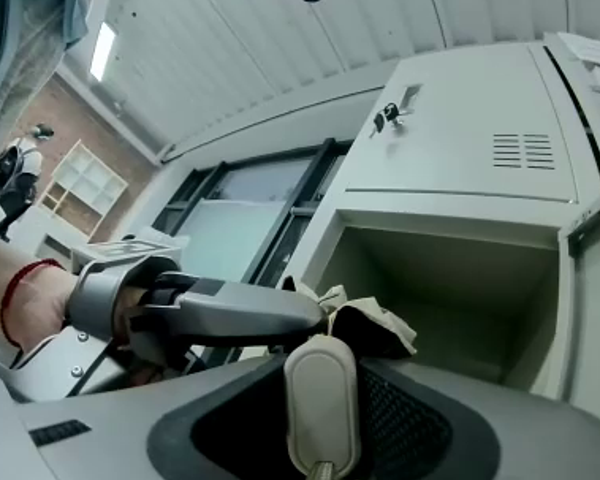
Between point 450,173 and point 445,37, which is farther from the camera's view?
point 445,37

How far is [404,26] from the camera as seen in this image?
114.7 cm

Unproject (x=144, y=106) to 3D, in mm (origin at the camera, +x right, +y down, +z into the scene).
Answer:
(-2406, -1967, 3084)

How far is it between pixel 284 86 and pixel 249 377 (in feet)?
8.134

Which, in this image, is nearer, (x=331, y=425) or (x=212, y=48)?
(x=331, y=425)

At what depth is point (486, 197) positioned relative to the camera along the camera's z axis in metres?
0.199

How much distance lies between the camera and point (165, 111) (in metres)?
3.048

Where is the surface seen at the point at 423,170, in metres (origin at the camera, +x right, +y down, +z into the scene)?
(0.151, -0.086, 0.263)

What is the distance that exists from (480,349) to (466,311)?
0.300 ft

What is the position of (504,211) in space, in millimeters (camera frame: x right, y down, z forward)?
(195, -26, 181)

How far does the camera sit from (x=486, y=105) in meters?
0.256

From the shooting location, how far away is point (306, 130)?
6.520 ft

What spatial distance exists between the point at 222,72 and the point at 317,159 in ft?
4.683

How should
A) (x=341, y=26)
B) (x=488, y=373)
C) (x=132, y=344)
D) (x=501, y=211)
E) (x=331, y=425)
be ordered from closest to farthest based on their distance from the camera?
(x=331, y=425)
(x=132, y=344)
(x=501, y=211)
(x=488, y=373)
(x=341, y=26)

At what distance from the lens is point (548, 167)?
0.168m

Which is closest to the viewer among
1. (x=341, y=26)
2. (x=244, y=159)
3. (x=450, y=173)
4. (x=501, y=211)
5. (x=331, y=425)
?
(x=331, y=425)

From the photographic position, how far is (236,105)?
8.201 feet

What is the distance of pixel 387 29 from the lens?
3.997 ft

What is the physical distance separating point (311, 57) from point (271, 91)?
24.10 inches

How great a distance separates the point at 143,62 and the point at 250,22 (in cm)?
175.7

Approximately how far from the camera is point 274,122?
81.57 inches

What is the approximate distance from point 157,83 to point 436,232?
364.1 cm

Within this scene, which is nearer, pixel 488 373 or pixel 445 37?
pixel 488 373
